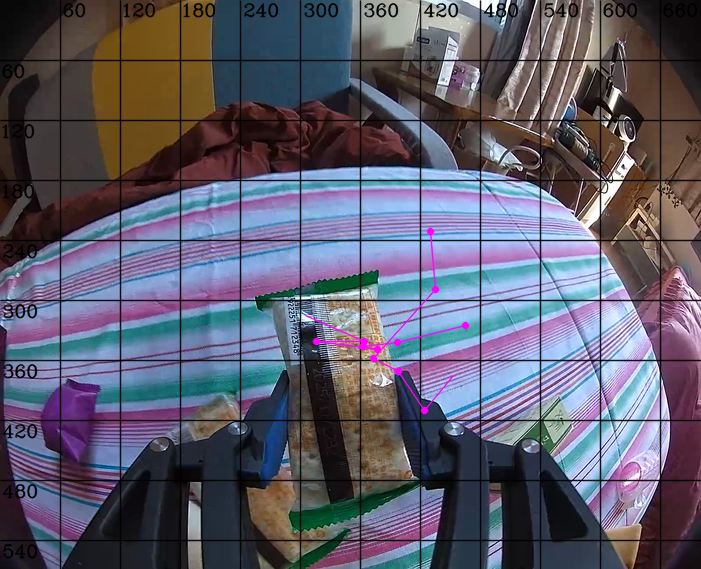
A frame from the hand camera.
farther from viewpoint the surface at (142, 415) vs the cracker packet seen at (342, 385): surface at (142, 415)
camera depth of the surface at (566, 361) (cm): 17.8
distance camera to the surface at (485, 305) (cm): 19.7
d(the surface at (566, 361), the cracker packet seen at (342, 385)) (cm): 21.4
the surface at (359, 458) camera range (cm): 9.2
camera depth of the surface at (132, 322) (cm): 15.7
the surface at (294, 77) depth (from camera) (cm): 50.6
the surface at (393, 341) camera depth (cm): 17.4
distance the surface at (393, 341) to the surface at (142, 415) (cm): 17.5
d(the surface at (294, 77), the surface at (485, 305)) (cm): 71.6
